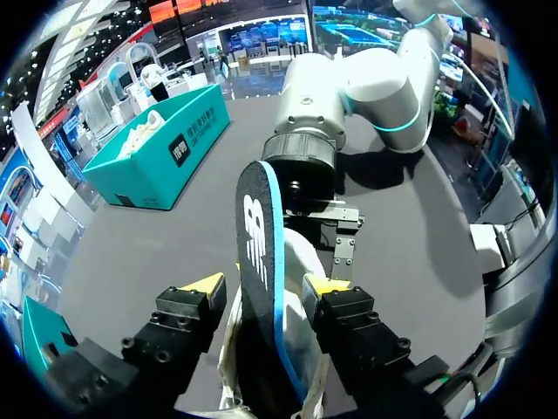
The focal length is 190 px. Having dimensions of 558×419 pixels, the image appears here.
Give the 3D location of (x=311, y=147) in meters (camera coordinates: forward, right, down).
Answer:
(0.138, 0.031, -0.048)

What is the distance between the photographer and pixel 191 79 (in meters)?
3.538

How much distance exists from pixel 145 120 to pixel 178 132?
32.8 centimetres

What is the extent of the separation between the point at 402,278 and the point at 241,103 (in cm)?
77.6

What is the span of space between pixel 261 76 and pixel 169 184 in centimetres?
471.2

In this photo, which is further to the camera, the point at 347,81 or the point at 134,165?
the point at 134,165

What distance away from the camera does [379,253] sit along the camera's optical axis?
225mm

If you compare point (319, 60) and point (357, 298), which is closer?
point (357, 298)

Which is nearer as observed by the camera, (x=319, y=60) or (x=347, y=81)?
(x=347, y=81)

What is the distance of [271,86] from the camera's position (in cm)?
342.4

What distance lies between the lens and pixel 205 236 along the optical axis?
0.930 feet

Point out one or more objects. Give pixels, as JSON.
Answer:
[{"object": "insole", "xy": [259, 263]}]

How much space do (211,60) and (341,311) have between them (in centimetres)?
590.9

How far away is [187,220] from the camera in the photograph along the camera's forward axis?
31.1cm

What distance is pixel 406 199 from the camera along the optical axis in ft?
0.890

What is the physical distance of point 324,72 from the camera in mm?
207

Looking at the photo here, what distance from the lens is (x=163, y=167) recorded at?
0.985 ft

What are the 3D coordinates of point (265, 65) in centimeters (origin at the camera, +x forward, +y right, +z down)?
(366.7, -18.4, -366.9)
